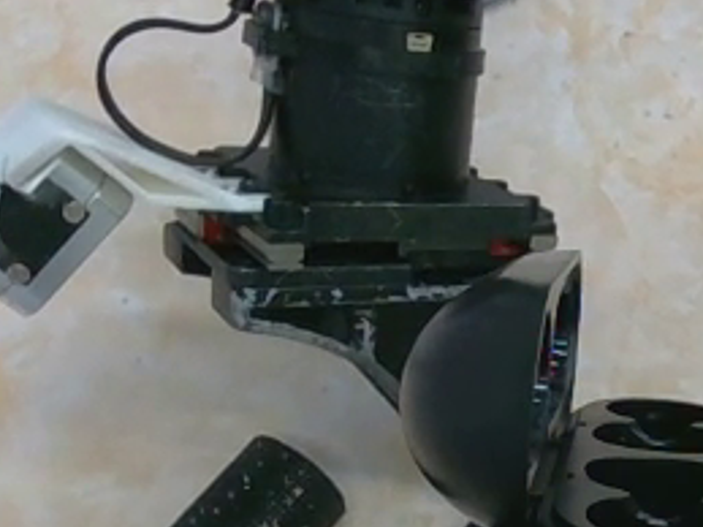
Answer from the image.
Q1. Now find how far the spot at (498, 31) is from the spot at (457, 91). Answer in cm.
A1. The spot at (457, 91) and the spot at (498, 31) are 22.0 centimeters apart.

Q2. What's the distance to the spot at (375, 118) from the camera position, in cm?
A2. The spot at (375, 118) lies at roughly 32.6 centimeters from the camera.

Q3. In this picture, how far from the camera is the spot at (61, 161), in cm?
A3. The estimated depth of the spot at (61, 161) from the camera is 30.8 centimeters.

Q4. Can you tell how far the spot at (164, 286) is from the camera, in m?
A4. Along the camera's viewing axis, the spot at (164, 286) is 0.490 meters out.

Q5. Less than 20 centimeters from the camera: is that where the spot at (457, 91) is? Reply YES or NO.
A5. NO

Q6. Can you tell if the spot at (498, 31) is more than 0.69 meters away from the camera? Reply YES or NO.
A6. NO

